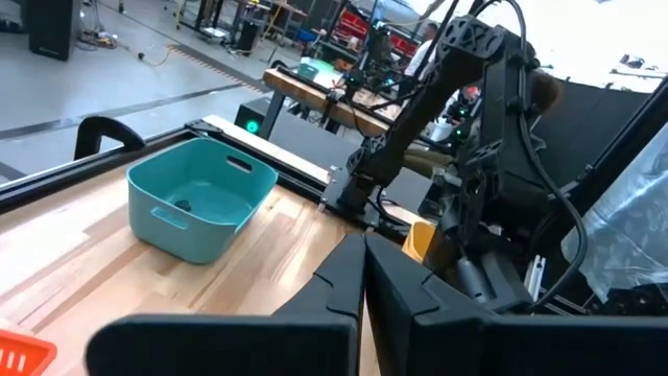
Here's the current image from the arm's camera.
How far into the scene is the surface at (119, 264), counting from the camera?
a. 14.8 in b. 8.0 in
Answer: a
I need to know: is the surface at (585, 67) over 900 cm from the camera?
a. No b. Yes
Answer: a
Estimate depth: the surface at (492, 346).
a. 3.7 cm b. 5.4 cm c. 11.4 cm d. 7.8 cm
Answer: a
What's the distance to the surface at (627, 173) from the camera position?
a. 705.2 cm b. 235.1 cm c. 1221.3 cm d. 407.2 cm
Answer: b
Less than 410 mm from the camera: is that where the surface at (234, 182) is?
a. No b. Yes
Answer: a
